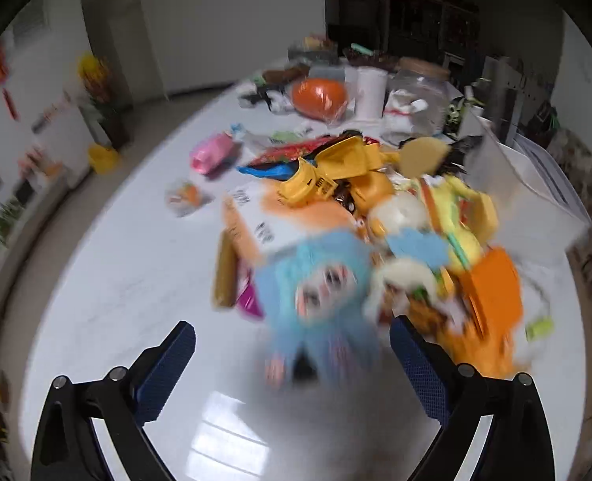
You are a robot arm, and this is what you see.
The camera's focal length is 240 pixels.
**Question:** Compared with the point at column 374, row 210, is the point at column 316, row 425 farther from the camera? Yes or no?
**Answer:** no

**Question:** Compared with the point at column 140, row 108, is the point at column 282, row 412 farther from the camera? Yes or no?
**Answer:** no

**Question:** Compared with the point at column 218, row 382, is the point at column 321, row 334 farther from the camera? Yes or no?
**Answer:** no

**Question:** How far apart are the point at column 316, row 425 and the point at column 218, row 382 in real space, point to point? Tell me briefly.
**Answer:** About 8.5 centimeters apart.

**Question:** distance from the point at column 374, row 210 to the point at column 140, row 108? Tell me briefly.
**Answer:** approx 419.3 centimeters

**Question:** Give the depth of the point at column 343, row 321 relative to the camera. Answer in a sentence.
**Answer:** That's 13.4 centimeters.

